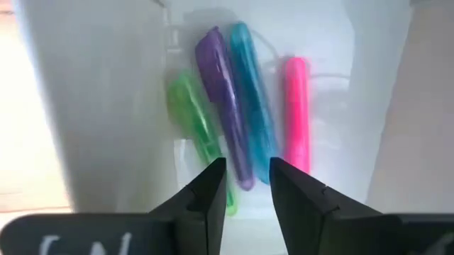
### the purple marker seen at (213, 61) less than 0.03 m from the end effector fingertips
No

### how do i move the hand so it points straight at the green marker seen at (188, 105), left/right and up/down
0.031 m left, then 0.027 m up

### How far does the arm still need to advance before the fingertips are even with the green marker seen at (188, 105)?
Approximately 0.017 m

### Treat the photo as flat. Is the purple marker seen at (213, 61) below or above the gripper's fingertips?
Above

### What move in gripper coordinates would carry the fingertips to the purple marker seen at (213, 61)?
0.017 m left, then 0.049 m up, then 0.013 m forward

